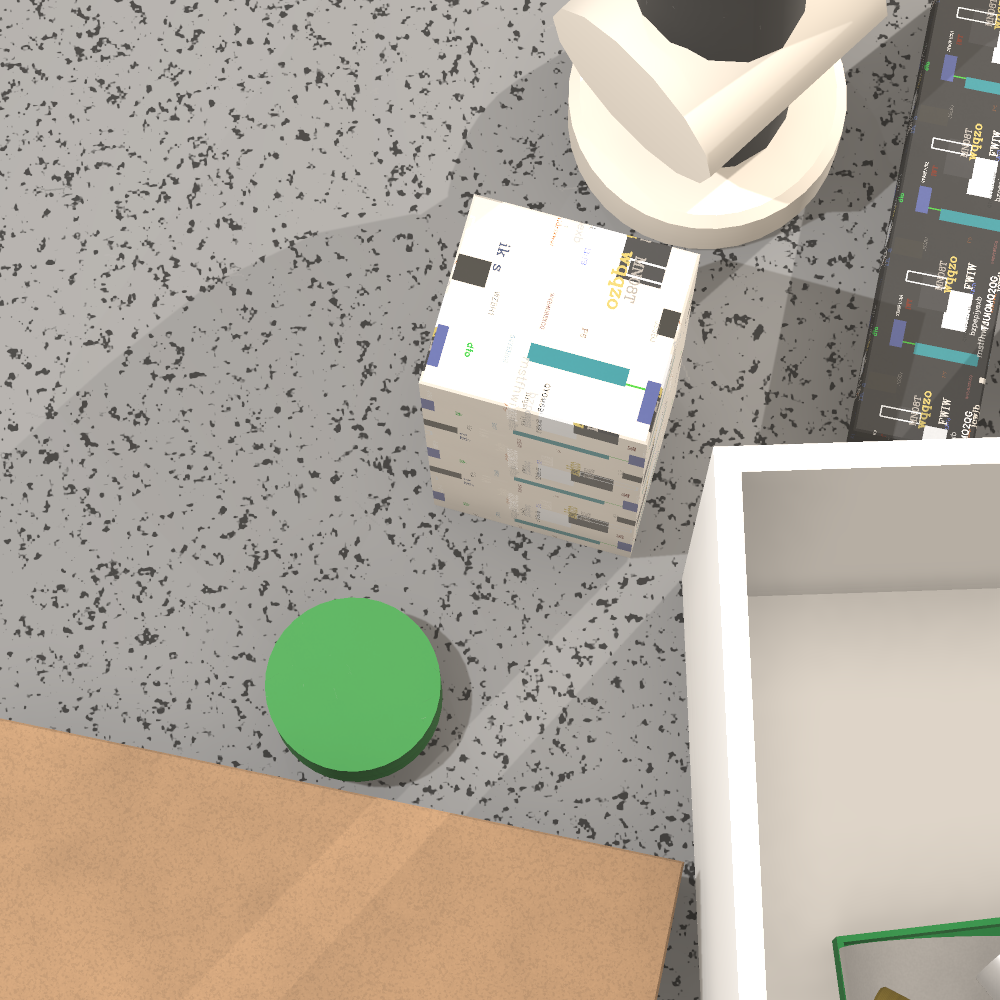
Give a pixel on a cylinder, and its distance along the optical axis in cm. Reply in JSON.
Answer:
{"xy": [354, 689], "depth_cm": 123.5}

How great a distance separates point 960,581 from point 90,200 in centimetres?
35.6

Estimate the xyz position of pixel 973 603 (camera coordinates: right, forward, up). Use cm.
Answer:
(17.4, 126.6, -3.8)

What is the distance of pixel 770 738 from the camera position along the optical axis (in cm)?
125.7

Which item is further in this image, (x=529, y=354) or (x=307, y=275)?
(x=307, y=275)

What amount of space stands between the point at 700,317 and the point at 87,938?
1.066ft

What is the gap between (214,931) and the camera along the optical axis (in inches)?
47.20

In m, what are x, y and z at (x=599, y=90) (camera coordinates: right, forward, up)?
(0.035, 1.217, 0.145)

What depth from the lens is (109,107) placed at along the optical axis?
1.312m

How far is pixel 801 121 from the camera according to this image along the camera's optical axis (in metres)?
1.272

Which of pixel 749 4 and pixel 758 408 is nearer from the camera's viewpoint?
pixel 749 4

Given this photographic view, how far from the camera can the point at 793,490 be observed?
1.085 meters

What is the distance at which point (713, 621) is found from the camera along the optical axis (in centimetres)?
108.7

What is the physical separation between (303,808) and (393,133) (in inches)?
10.58

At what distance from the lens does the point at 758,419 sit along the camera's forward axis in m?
1.285

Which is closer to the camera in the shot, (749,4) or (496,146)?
(749,4)

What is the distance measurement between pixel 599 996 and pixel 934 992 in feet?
0.381

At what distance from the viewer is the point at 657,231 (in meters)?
1.284
